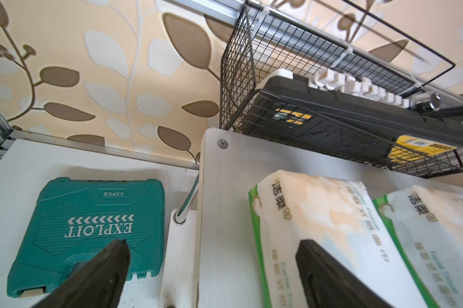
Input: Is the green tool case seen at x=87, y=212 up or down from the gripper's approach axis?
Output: Down.
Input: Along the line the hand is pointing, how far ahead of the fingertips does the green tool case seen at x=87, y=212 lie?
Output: 208 millimeters.
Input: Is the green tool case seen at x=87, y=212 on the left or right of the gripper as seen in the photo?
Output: Left.
